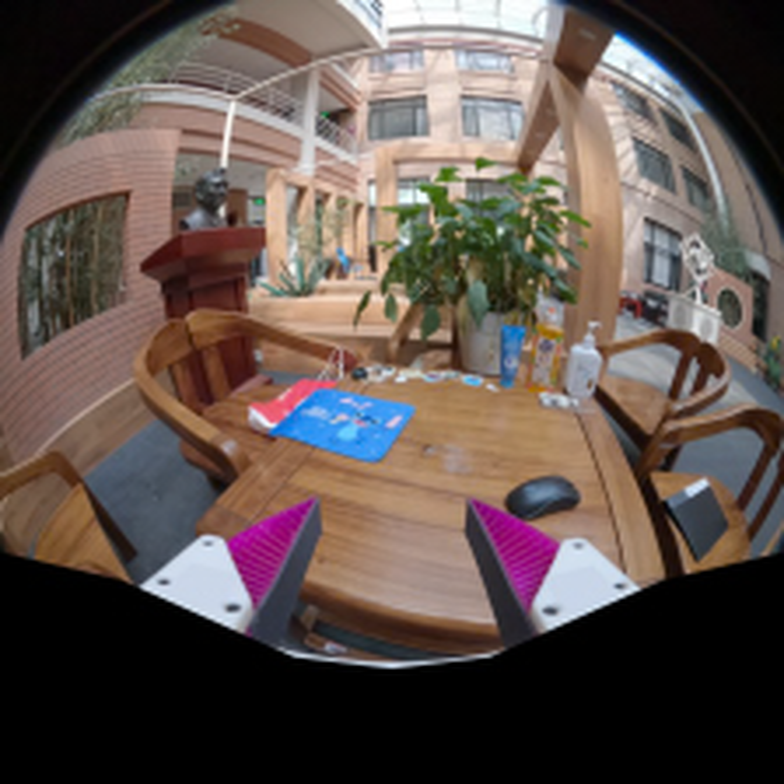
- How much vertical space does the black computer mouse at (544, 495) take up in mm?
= 38
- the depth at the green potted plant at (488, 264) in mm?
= 1120
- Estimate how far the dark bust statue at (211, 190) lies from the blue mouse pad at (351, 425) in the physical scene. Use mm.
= 1583
